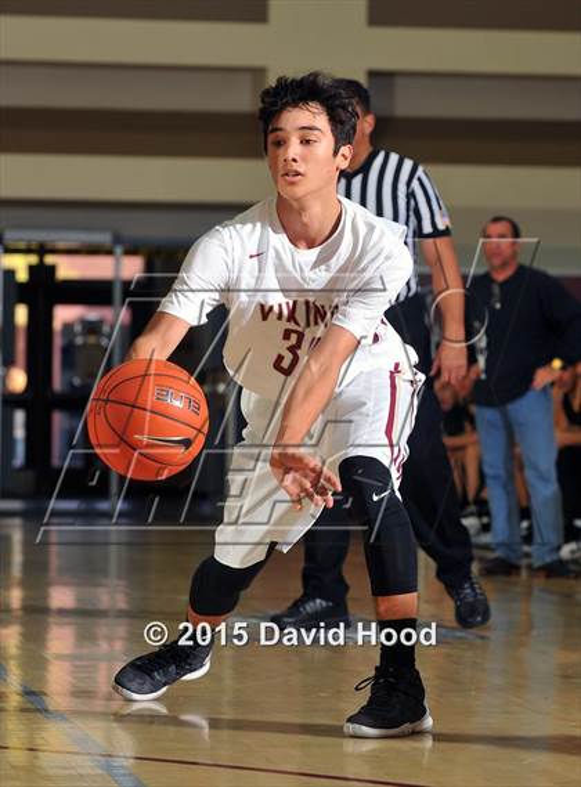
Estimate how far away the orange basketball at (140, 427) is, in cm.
654.4
